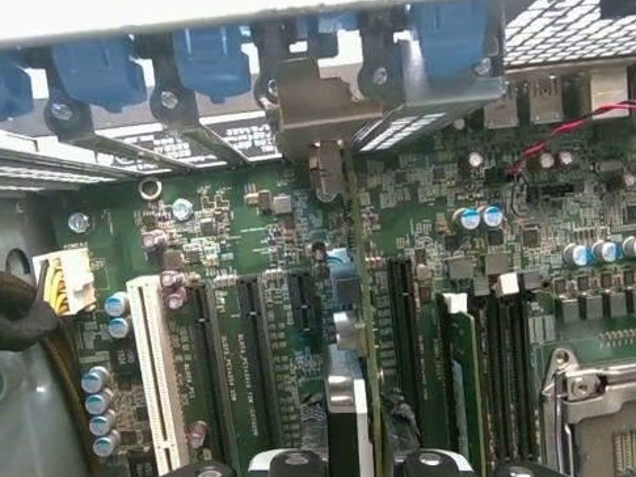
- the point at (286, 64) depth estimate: 10.0 centimetres.
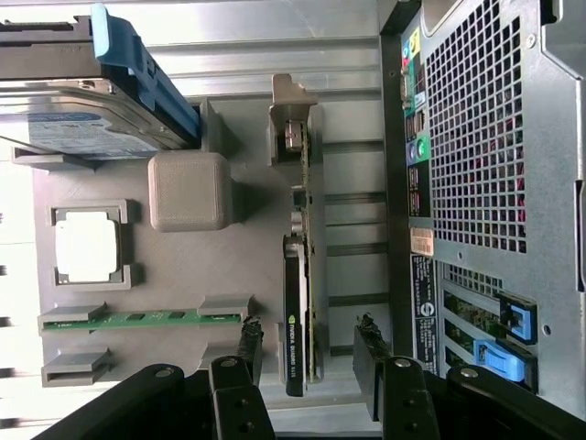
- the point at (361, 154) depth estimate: 28.0 centimetres.
